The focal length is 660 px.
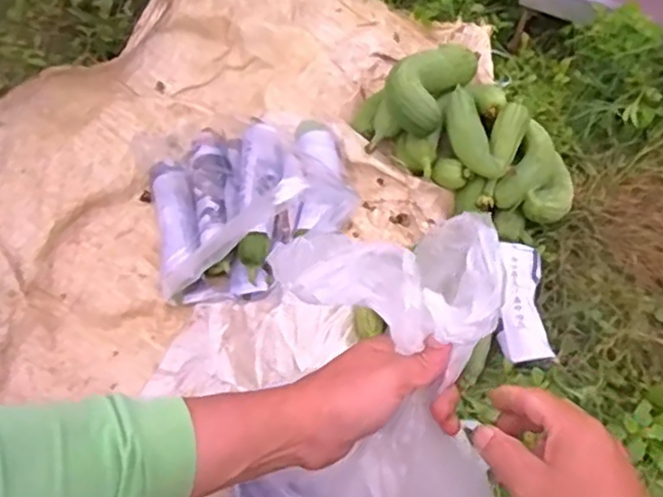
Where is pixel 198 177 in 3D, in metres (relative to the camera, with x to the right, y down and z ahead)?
(-0.197, -0.105, 0.977)

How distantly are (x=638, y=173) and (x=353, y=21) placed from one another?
0.60 metres

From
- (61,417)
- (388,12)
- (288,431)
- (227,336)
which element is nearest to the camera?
(61,417)

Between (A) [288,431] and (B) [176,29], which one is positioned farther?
(B) [176,29]

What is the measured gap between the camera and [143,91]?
46.03 inches

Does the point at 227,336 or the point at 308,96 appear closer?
the point at 227,336

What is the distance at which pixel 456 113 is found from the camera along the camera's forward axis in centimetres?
100.3

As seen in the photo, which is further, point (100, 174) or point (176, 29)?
point (176, 29)

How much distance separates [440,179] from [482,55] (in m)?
0.28

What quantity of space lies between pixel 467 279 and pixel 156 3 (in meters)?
0.95

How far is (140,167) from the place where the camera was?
105.1cm

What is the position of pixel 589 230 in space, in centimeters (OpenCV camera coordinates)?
(40.3, -2.8, 103.4)

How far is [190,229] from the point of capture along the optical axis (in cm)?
95.3

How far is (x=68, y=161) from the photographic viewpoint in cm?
100.2

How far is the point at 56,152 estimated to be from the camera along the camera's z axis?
100.2 centimetres

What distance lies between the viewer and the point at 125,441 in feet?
1.21

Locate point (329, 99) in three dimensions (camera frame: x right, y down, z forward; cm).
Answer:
(-0.3, -25.9, 115.0)

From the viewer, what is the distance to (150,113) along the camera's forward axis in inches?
44.13

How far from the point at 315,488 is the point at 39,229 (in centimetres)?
64.2

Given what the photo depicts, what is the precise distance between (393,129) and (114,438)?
0.79 m

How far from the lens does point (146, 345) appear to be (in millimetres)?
933

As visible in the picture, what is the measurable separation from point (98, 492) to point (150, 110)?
0.88 m

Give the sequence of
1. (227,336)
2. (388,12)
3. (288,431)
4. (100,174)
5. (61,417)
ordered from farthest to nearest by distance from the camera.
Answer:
(388,12) → (100,174) → (227,336) → (288,431) → (61,417)
